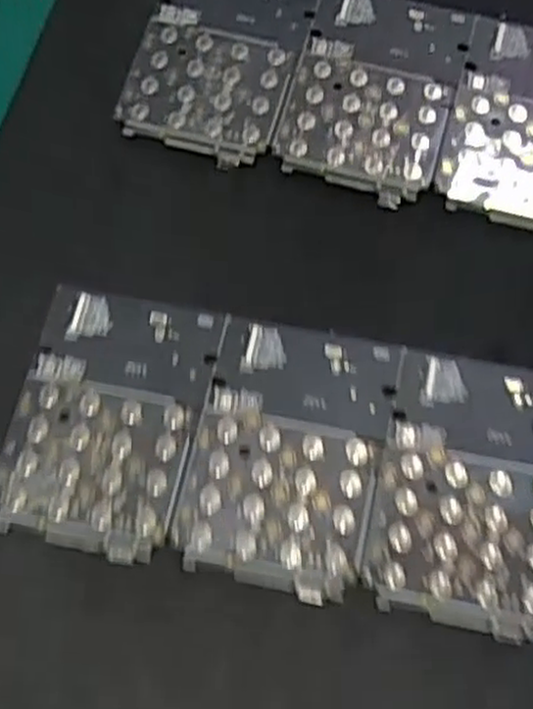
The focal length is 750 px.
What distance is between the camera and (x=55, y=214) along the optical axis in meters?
0.274

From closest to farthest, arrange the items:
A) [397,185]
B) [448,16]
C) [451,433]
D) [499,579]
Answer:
[499,579] < [451,433] < [397,185] < [448,16]

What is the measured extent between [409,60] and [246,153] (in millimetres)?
67

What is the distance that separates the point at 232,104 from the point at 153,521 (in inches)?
5.82

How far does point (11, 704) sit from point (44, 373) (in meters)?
0.098

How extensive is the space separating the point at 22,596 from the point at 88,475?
1.56 inches

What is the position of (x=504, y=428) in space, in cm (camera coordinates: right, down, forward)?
(7.1, 2.4, 22.3)

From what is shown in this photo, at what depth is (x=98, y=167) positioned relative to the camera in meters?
0.275

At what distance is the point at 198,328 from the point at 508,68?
0.142m

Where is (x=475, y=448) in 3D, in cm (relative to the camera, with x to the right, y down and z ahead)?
(6.2, 2.9, 22.1)

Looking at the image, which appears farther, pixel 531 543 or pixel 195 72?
pixel 195 72

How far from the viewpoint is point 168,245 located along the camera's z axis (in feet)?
0.894

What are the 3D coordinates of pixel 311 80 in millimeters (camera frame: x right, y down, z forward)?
(15, -89, 280)

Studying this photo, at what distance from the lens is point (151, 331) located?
241 mm

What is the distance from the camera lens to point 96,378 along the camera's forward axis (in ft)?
0.772

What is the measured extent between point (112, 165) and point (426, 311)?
0.121m

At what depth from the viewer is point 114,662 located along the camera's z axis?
197 millimetres

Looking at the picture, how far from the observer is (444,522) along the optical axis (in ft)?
0.693

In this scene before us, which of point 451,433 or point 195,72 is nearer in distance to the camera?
point 451,433

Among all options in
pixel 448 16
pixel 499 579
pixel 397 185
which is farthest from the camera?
pixel 448 16

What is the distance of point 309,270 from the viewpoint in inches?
10.81

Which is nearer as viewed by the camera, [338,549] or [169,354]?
[338,549]

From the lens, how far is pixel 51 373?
0.235 metres
